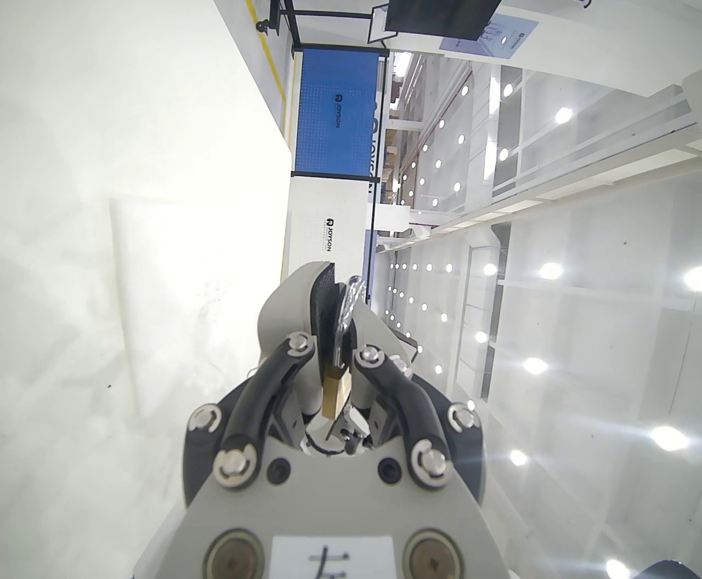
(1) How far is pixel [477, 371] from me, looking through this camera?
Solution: Around 753.9 centimetres.
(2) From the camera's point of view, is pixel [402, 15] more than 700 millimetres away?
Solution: yes
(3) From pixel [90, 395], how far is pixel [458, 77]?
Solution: Roughly 1035.9 centimetres in a straight line.
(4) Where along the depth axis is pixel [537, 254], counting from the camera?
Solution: Approximately 623.0 centimetres.
